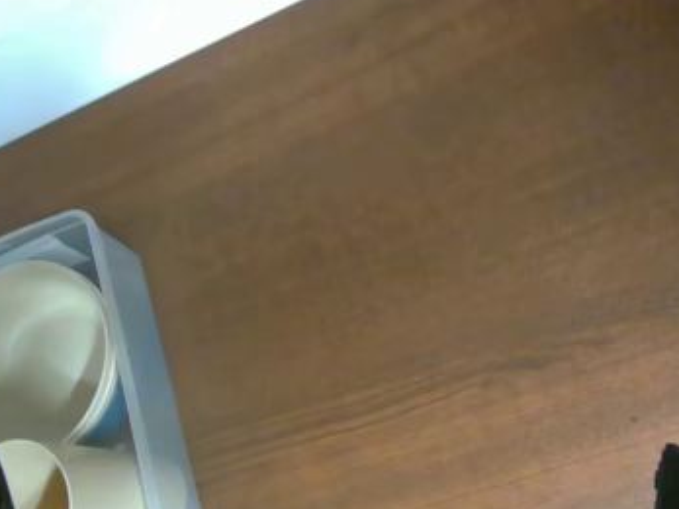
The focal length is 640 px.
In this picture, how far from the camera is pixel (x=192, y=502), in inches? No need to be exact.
I'd say 21 in.
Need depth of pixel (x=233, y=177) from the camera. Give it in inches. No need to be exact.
It's about 24 in away.
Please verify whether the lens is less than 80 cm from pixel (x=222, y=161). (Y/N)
Y
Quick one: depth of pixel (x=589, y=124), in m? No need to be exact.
It's roughly 0.54 m from the lens.
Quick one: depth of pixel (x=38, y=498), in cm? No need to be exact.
I'd say 40 cm.
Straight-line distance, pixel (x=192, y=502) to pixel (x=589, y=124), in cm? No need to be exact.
Just about 46 cm.
